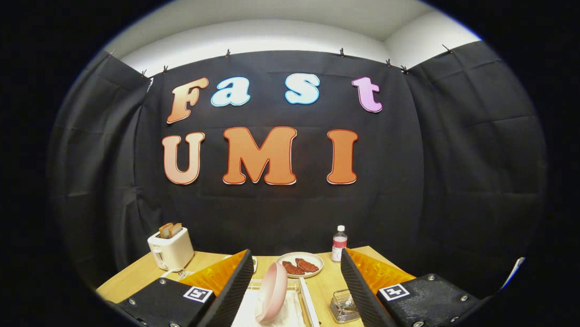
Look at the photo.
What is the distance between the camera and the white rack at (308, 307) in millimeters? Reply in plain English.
From the lens, the white rack at (308, 307) is about 231 mm away.
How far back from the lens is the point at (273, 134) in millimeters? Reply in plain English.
The range from the camera to the point at (273, 134) is 792 mm.
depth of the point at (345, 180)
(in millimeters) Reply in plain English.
The depth at the point at (345, 180) is 803 mm.
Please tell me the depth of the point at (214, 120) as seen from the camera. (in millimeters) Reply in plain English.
The distance from the camera to the point at (214, 120) is 790 mm.
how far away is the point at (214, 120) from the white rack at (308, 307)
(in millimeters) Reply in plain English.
The distance of the white rack at (308, 307) from the point at (214, 120) is about 911 mm.
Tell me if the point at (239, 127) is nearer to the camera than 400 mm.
No
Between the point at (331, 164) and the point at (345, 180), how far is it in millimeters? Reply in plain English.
A string stretched from the point at (345, 180) to the point at (331, 164) would measure 112 mm.
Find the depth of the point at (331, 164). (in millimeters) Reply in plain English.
The distance from the camera to the point at (331, 164) is 803 mm.
